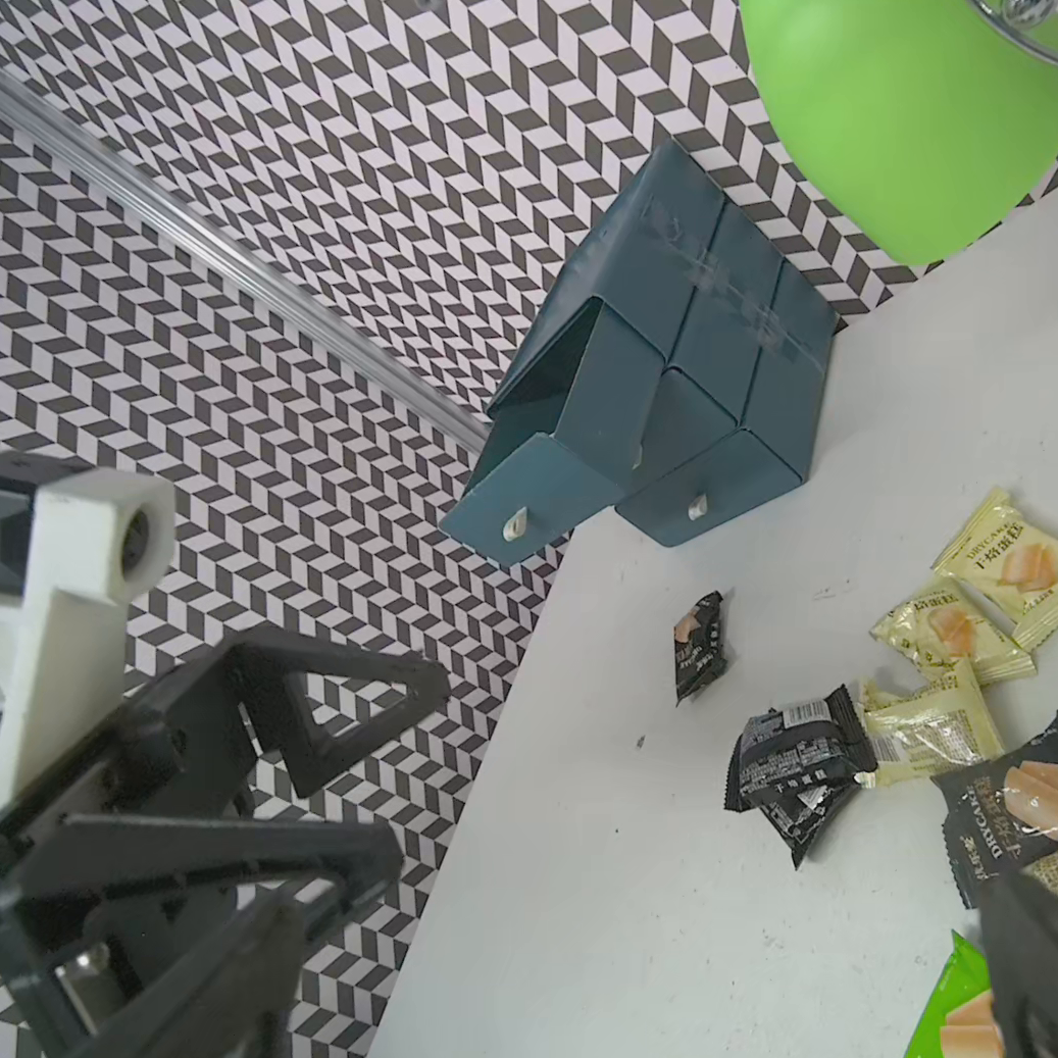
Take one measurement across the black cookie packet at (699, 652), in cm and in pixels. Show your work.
Physical size ≈ 6.5 cm
Opposite edges: (696, 603), (702, 688)
Apparent size = √((702 - 696)² + (688 - 603)²) = 85 px
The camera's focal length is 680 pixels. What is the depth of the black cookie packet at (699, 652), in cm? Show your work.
Distance from the camera = focal length × physical size / apparent size = 680 × 6.5 / 85 = 52.0 cm
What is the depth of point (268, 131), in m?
0.715
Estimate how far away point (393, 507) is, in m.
0.937
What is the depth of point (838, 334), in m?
0.616
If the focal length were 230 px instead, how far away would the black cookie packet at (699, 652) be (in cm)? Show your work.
Distance from the camera = focal length × physical size / apparent size = 230 × 6.5 / 85 = 17.6 cm
